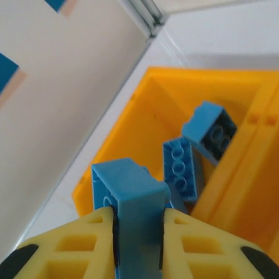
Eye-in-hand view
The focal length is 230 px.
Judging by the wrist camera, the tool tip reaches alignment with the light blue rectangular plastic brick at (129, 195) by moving up.
